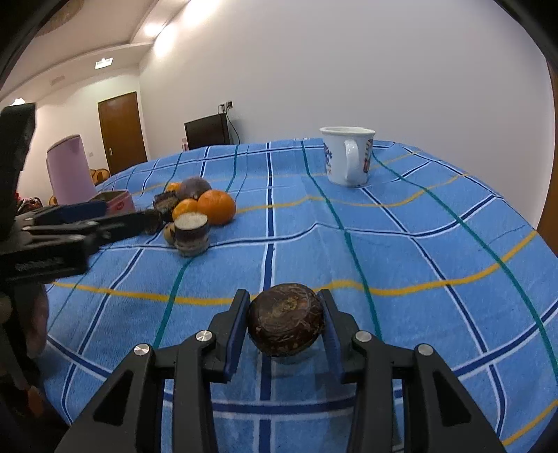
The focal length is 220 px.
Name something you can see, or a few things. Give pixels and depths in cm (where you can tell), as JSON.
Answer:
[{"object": "brown door", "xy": [122, 129], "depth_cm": 295.1}, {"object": "pink jug", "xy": [70, 171]}]

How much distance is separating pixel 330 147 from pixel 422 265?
0.813ft

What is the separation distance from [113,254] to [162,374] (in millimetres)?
236

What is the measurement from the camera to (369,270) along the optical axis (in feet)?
0.539

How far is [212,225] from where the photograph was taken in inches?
10.14

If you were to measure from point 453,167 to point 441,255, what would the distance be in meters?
0.202

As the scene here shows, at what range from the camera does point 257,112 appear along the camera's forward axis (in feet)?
5.043

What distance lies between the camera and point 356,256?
0.575 ft

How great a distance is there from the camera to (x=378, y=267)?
0.547 ft

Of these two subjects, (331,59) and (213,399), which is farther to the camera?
(331,59)

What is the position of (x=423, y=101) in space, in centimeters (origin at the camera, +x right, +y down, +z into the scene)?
(75.9, -74.3, 77.5)

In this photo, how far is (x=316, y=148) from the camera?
438mm

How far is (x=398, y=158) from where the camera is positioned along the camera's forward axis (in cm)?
37.1

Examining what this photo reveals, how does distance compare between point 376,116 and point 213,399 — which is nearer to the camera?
point 213,399

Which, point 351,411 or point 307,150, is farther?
point 307,150

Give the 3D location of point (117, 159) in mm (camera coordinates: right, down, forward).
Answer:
(-3271, -1610, 3104)

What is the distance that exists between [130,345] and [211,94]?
2363 mm

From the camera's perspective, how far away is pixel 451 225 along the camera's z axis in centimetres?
19.4
